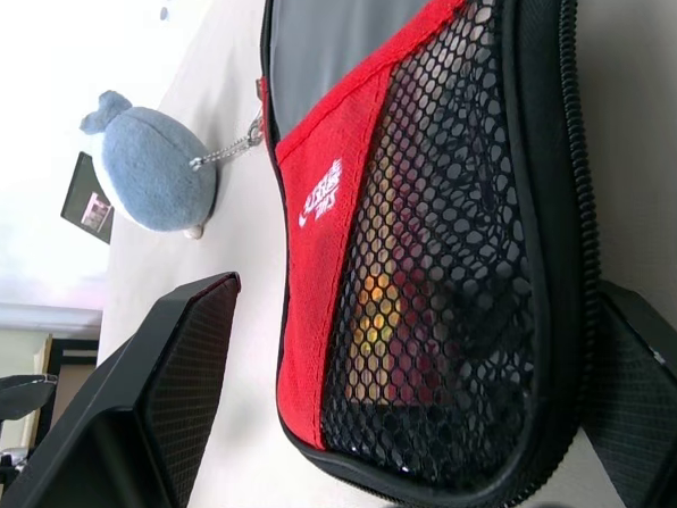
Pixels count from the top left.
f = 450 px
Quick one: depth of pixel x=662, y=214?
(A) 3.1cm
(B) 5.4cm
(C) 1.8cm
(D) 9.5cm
D
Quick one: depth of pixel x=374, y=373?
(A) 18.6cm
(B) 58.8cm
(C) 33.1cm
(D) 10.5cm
D
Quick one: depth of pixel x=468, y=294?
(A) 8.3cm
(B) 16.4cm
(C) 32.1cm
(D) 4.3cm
A
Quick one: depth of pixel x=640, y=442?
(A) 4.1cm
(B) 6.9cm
B
